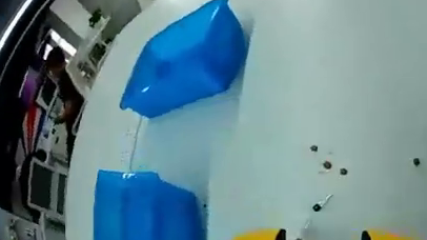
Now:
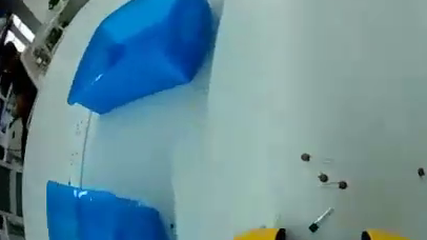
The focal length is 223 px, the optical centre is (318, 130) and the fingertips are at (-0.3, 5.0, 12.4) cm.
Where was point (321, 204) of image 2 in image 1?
[324, 190]
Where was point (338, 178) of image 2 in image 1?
[340, 165]
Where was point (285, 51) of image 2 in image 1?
[303, 62]
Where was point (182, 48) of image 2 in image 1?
[218, 64]
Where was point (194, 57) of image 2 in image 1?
[229, 70]
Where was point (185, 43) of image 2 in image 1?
[221, 60]
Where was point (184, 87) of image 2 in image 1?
[221, 95]
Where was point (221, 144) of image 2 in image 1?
[248, 141]
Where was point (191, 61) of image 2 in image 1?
[227, 73]
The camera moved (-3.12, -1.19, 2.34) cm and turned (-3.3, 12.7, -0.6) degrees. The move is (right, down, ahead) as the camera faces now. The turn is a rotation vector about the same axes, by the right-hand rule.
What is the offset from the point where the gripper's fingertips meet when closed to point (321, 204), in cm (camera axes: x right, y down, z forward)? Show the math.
In image 1: (324, 190)
Lens distortion: small
Without the rotation = (324, 190) rotated by (3.3, -12.7, 0.6) degrees = (274, 177)
Disparity in x = 274 - 321 = -47 px
Pixels from centre = 274 - 318 = -44 px
Depth = (focal length * move right - pixels from centre * move ahead) / disparity = (223 * (-3.12) - (-44) * 2.34) / (-47) = (-695.76 - (-102.96)) / (-47) = -592.8 / (-47) = 12.6 cm
Right of the camera ≈ 0.2 cm
Down from the camera ≈ 4.4 cm
Offset = (right, down, depth) - fingertips = (0.2, 4.4, 12.6) - (-0.3, 5.0, 12.4) = (0.5, -0.6, 0.2) cm
Would closing now pinch that exact spot? yes
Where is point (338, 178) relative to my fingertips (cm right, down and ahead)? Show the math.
In image 1: (340, 165)
Lens distortion: small
Without the rotation = (340, 165) rotated by (3.3, -12.7, 0.6) degrees = (290, 152)
Disparity in x = 290 - 338 = -48 px
Pixels from centre = 290 - 318 = -28 px
Depth = (focal length * move right - pixels from centre * move ahead) / disparity = (223 * (-3.12) - (-28) * 2.34) / (-48) = (-695.76 - (-65.52)) / (-48) = -630.24 / (-48) = 13.1 cm
Right of the camera = (x - centre x) * depth / focal length = (338 - 318) * 13.1 / 223 = 1.2 cm
Down from the camera = (y - centre y) * depth / focal length = (178 - 130) * 13.1 / 223 = 2.8 cm
Offset = (right, down, depth) - fingertips = (1.2, 2.8, 13.1) - (-0.3, 5.0, 12.4) = (1.5, -2.2, 0.7) cm
Would closing now pinch that exact spot? no
